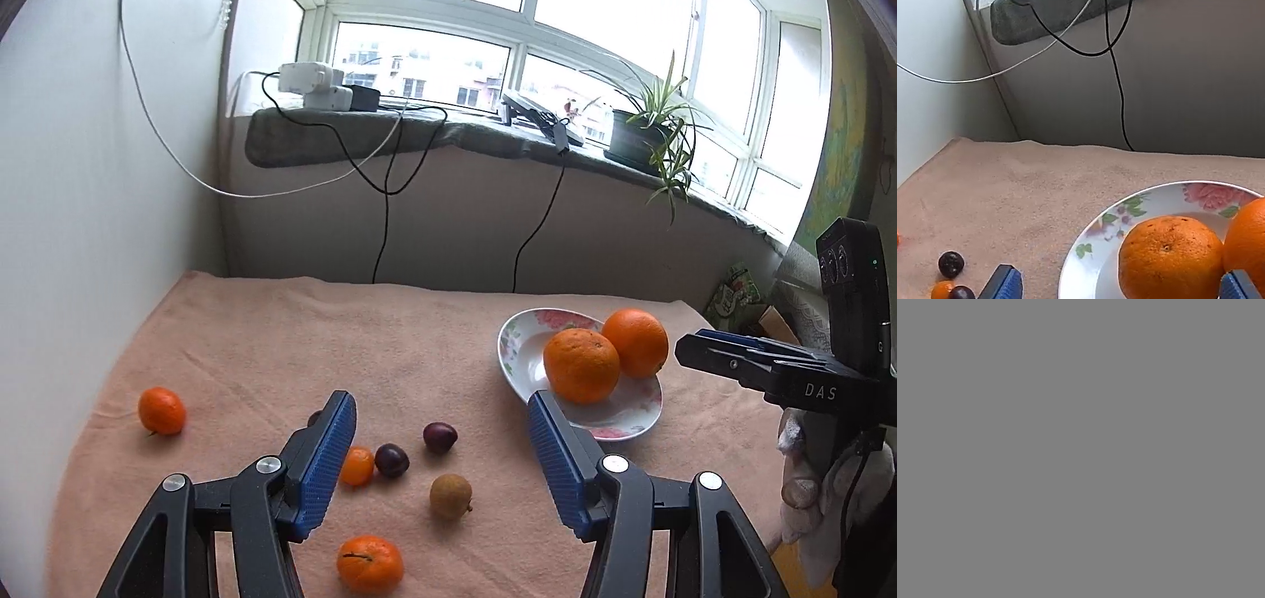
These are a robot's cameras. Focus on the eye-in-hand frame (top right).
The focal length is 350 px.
**Need depth of point [1243, 260] from the camera.**
Depth: 6.6 inches.

**depth of point [1075, 64]**
Estimated at 21.4 inches.

**Compute the depth of point [1069, 179] in camera coordinates.**
15.4 inches from the camera.

**So how far away from us is point [996, 171] in this picture?**
About 18.0 inches.

**Guess how far point [987, 150] is from the lens.**
Around 20.3 inches.

**Which is nearer in depth, point [1262, 106] or point [897, 286]?**
The nearer one is point [897, 286].

